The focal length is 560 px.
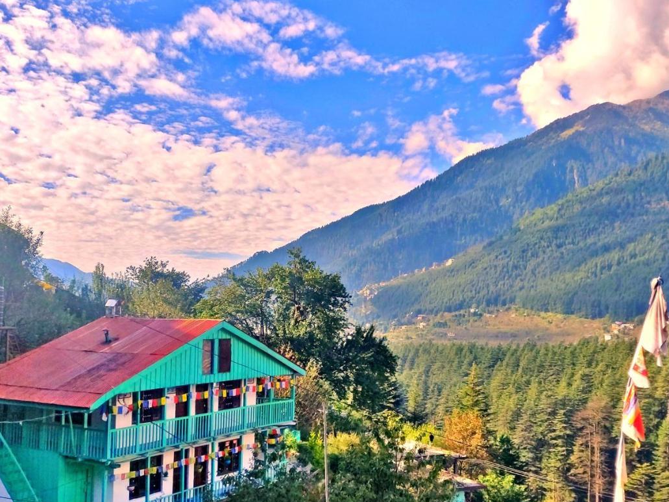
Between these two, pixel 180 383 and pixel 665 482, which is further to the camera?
pixel 665 482

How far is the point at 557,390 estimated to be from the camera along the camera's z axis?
245 ft

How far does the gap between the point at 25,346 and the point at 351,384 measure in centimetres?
2117

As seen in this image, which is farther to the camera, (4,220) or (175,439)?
(4,220)

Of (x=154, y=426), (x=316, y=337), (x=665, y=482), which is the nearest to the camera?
(x=154, y=426)

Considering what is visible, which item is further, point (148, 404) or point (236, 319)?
point (236, 319)

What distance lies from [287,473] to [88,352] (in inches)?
338

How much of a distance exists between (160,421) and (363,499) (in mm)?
7524

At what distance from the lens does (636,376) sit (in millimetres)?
7260

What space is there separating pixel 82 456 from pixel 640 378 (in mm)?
15748

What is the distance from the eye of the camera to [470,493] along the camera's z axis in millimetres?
30600

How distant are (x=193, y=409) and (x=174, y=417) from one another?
774 mm

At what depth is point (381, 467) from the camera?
1583 centimetres

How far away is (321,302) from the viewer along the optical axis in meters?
42.7

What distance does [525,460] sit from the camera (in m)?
63.1

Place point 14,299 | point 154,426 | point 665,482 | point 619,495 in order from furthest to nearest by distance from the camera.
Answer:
point 665,482 → point 14,299 → point 154,426 → point 619,495

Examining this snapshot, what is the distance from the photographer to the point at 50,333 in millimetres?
28144

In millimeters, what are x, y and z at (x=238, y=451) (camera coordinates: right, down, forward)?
(-3756, 7865, 22201)

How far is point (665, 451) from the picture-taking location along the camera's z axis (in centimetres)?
5706

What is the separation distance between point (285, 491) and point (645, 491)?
55218 mm

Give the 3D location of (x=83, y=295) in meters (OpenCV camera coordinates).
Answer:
(-22.59, 4.01, 51.88)

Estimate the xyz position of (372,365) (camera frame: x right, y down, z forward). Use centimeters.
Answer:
(285, 850, 4130)

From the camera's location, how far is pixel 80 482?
709 inches
